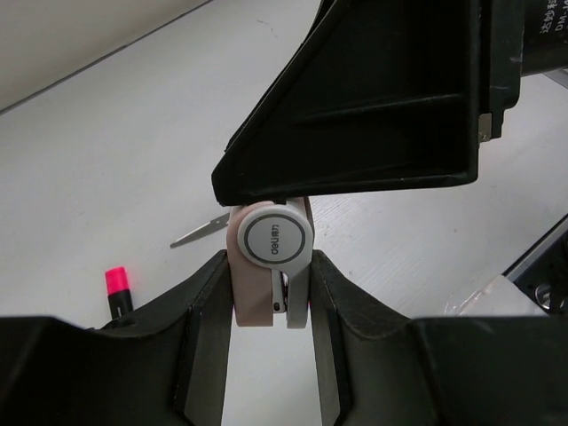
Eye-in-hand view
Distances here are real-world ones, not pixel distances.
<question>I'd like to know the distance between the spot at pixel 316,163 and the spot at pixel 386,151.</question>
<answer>2.3 centimetres</answer>
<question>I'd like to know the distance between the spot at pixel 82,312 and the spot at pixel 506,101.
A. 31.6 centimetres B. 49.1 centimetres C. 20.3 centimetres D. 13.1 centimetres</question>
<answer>B</answer>
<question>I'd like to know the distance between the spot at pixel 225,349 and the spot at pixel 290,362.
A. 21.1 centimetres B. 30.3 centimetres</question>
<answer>B</answer>
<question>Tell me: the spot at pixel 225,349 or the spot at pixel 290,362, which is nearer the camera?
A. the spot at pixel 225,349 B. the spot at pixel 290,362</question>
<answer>A</answer>
